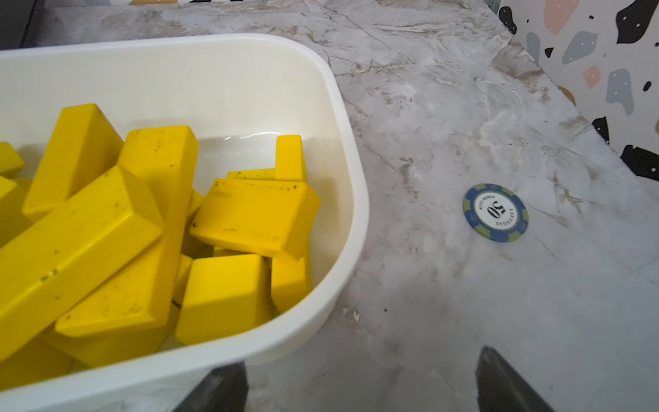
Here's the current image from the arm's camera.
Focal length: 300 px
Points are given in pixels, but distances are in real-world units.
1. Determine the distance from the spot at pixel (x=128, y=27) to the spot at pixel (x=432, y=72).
I get 30.5 cm.
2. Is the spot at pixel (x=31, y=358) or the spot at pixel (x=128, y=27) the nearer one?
That's the spot at pixel (x=31, y=358).
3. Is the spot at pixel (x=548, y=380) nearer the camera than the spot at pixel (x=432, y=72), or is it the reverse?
That would be the spot at pixel (x=548, y=380).
